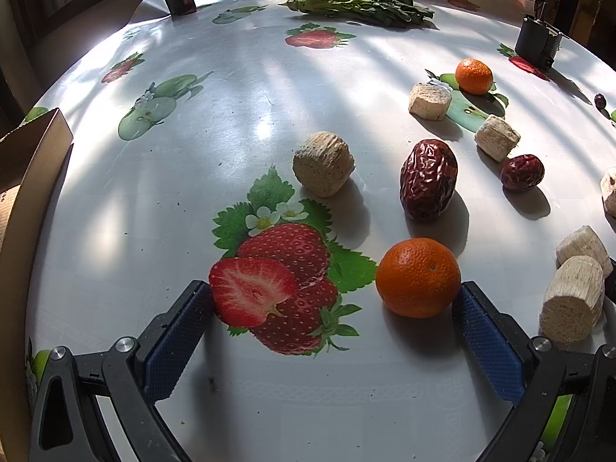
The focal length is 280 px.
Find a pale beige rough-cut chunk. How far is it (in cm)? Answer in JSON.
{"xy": [323, 165], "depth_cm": 12.2}
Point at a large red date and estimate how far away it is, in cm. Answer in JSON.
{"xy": [430, 167], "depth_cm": 12.3}
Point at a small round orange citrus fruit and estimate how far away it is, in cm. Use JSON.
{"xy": [418, 275], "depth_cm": 9.1}
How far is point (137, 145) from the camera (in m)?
0.170
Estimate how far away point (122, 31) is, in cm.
36.7
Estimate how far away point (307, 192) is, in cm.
14.3
